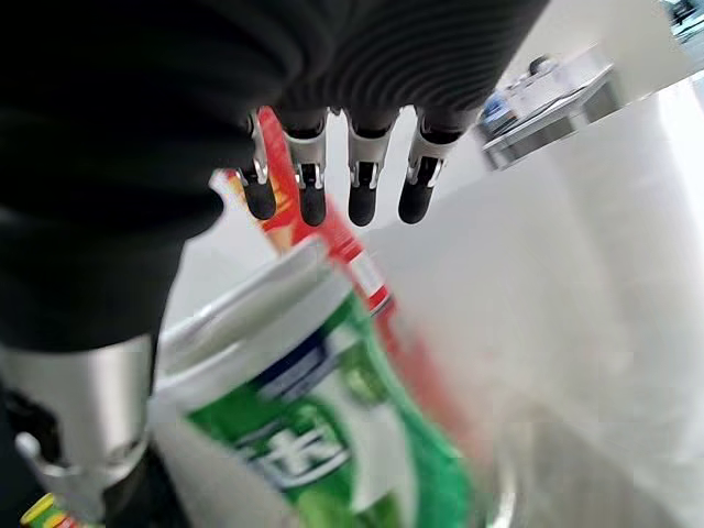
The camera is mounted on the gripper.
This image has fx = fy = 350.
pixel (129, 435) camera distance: 6.7 centimetres.
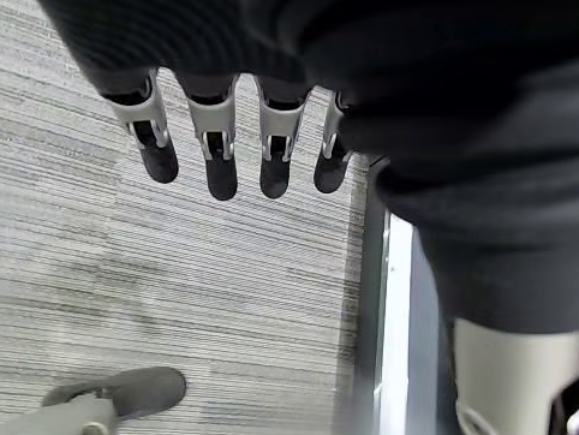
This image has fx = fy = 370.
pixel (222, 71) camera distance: 8.4 centimetres.
